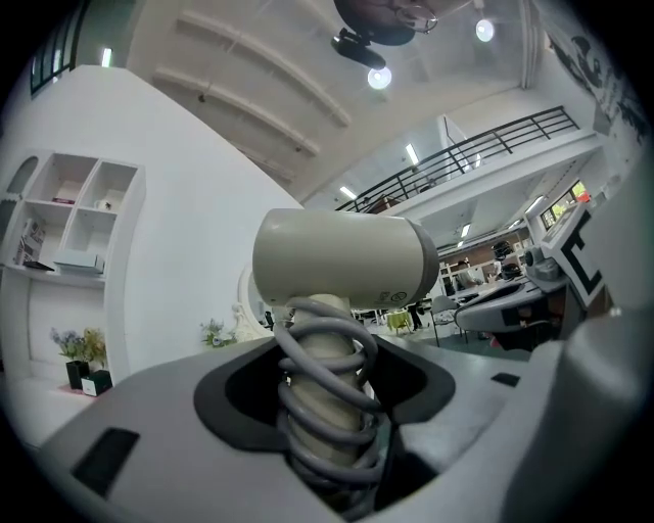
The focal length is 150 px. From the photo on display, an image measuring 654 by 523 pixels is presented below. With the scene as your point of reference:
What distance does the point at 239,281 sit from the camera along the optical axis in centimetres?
94.9

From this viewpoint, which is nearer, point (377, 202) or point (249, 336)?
point (249, 336)

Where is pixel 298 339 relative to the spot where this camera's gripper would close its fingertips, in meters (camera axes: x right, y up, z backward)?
(-0.025, 0.006, 0.023)

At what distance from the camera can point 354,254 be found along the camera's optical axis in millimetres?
98

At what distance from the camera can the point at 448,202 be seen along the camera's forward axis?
2388mm

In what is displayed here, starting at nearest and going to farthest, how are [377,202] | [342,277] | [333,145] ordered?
[342,277], [377,202], [333,145]

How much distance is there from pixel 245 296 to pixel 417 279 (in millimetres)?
1050

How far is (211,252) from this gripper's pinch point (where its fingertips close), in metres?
1.07

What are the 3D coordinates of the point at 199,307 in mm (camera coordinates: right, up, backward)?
(-730, -270, -721)

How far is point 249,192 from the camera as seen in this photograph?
1230mm

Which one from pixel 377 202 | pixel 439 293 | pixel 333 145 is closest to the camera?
pixel 439 293

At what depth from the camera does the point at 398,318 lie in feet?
12.29

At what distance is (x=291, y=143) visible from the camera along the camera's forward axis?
4295 millimetres

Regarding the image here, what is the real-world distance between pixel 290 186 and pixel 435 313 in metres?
6.22

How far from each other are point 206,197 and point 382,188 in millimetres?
4088

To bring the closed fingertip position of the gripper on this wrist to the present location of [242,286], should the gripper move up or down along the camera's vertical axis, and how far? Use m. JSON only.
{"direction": "down", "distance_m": 0.115}

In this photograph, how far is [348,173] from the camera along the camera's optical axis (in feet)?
15.46

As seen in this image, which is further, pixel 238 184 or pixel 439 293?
pixel 439 293

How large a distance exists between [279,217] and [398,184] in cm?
427.5

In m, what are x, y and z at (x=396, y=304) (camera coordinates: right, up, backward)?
(0.052, -0.032, -0.105)

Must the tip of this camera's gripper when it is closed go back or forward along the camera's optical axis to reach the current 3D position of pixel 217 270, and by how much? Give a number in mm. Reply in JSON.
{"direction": "forward", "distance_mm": 752}

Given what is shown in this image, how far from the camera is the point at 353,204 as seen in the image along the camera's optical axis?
443.3cm

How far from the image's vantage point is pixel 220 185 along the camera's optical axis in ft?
3.36

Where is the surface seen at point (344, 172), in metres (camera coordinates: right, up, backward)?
(0.586, 2.882, -4.562)

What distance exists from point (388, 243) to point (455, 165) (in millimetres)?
4183

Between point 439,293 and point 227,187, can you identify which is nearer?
point 227,187

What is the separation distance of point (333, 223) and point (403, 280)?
0.06 meters
